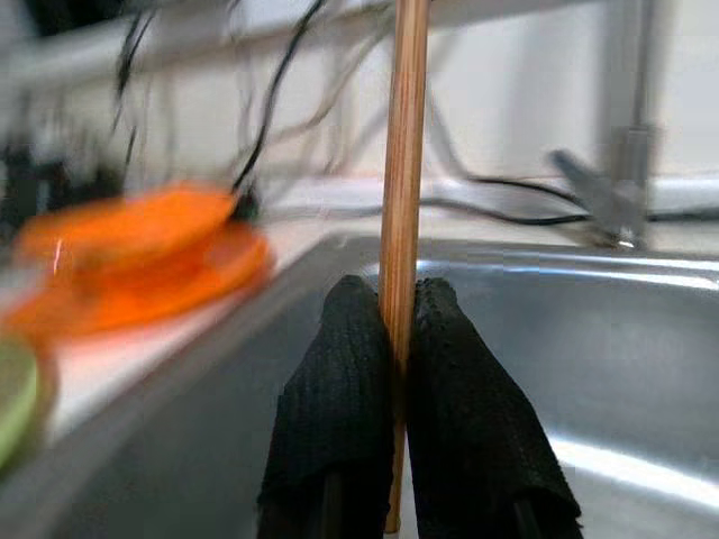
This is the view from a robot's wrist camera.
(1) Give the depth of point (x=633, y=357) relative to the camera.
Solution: 12.6in
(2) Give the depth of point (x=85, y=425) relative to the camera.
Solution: 10.1in
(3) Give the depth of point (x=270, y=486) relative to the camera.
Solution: 2.3in
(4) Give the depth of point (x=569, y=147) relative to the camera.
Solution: 14.9in
